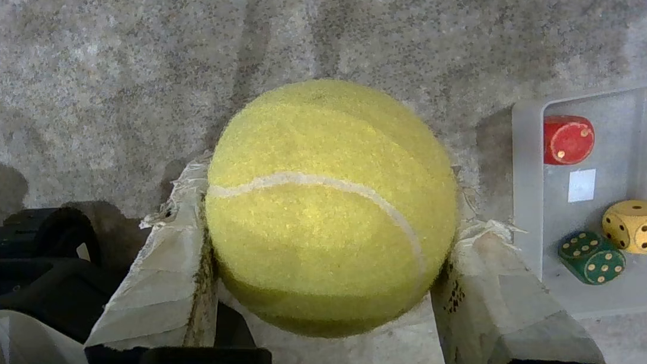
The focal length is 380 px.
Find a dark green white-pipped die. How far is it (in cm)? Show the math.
Pixel: (591, 257)
Edges: (574, 275), (607, 238)
Span in the image = sqrt((607 - 574)**2 + (275 - 238)**2) = 50 px
True span ~ 5.8 cm
Depth = focal length * true span / span in the image = 380 * 5.8 / 50 = 44.1 cm
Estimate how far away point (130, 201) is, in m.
0.519
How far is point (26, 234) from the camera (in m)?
0.427
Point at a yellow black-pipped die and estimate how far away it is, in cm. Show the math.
Pixel: (635, 226)
Edges: (632, 200), (632, 253)
Span in the image = 253 - 200 = 53 px
True span ~ 6.6 cm
Depth = focal length * true span / span in the image = 380 * 6.6 / 53 = 47.3 cm
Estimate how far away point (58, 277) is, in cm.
32.0
